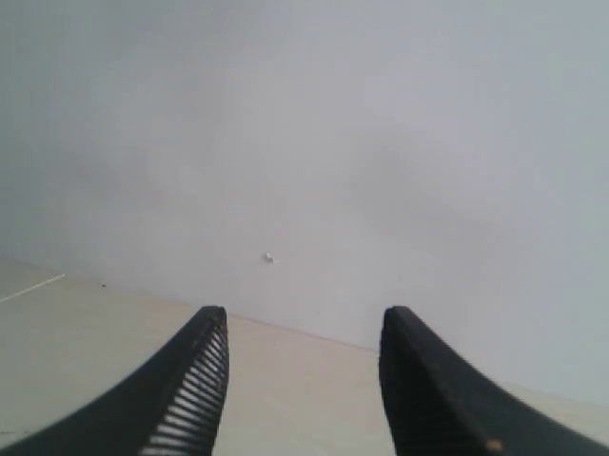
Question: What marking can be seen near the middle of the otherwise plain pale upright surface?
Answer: There is a small, light-coloured spot just above its lower edge.

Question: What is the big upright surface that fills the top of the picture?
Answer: It is a plain, pale grey or white wall.

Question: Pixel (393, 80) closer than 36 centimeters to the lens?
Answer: no

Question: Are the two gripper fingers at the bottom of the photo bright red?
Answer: No, the two gripper fingers are black.

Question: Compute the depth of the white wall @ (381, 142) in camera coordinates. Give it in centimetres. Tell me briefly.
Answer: Roughly 61.4 centimeters from the viewpoint.

